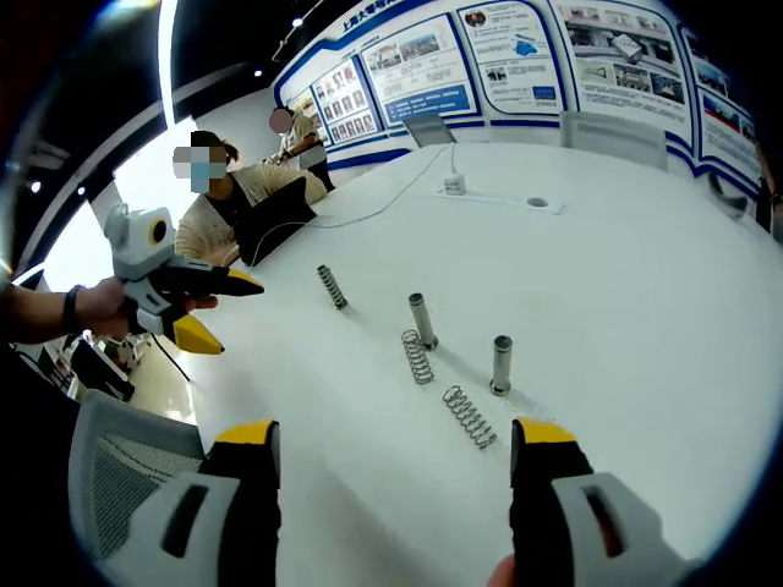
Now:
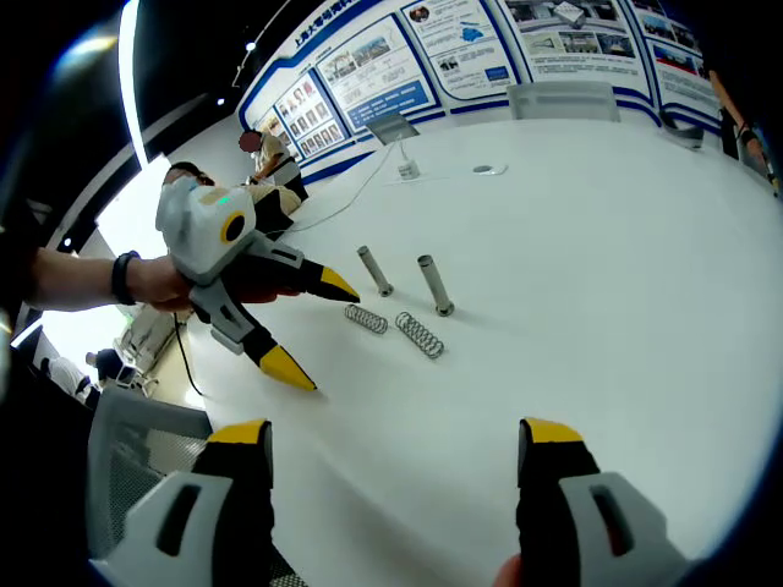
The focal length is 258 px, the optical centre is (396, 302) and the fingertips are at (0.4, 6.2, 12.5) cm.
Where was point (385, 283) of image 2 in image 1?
[432, 335]
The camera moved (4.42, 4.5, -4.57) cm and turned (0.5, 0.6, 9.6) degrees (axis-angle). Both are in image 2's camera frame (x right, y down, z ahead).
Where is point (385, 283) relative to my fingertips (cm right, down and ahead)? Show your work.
In image 1: (432, 335)
Lens distortion: small
With the camera's turn undone = (432, 335) rotated by (-0.5, -0.6, -9.6) degrees = (434, 331)
Parallax in x = 434 - 385 = 49 px
Pixels from centre = 434 - 396 = 38 px
Depth = (focal length · move right - pixels from centre · move ahead) / parallax = (258 · 4.42 - 38 · (-4.57)) / 49 = (1140.36 - (-173.66)) / 49 = 1314.02 / 49 = 26.8 cm
Right of the camera = (x - centre x) · depth / focal length = (385 - 396) · 26.8 / 258 = -1.1 cm
Down from the camera = (y - centre y) · depth / focal length = (283 - 302) · 26.8 / 258 = -2.0 cm
Offset = (right, down, depth) - fingertips = (-1.1, -2.0, 26.8) - (0.4, 6.2, 12.5) = (-1.5, -8.2, 14.3) cm
Between the fingers? no
